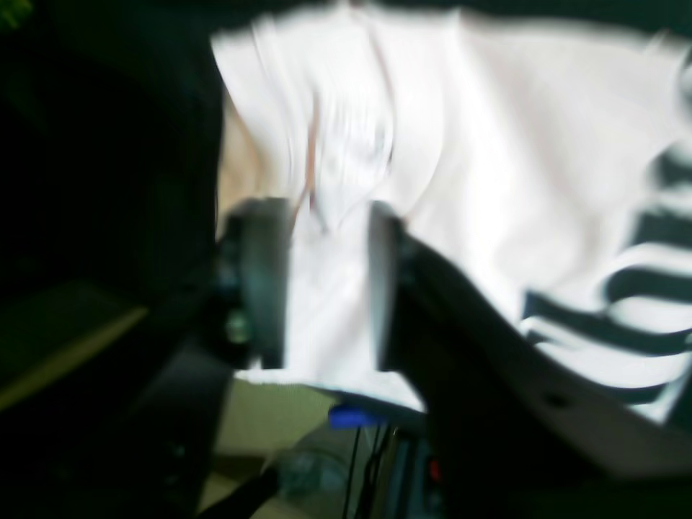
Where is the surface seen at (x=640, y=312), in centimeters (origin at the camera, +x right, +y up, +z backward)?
(14.9, -2.7, -20.8)

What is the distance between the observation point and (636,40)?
0.584 ft

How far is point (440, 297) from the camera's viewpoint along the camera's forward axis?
7.9 centimetres

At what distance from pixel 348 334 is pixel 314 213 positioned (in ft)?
0.265

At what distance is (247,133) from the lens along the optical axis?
0.232 m

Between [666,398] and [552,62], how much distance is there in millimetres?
184

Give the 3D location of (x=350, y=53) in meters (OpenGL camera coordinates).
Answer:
(0.002, 0.107, -0.205)

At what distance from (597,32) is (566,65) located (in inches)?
0.67

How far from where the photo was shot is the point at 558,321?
0.214 meters

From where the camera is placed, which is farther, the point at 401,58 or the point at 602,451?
the point at 401,58

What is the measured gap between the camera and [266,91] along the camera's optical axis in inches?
8.72

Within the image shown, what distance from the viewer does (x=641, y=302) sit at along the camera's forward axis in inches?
8.11

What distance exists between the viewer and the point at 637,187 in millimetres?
192

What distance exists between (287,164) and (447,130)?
9.0cm

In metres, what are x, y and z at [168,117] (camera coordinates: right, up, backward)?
(-0.113, 0.090, -0.244)

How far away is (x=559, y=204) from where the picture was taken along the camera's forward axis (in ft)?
0.663

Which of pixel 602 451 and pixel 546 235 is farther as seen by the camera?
pixel 546 235

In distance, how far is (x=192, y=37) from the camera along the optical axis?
225 mm

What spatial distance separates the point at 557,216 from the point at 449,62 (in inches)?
3.67

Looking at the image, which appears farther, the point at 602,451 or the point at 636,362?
the point at 636,362

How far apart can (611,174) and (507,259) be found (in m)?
0.061
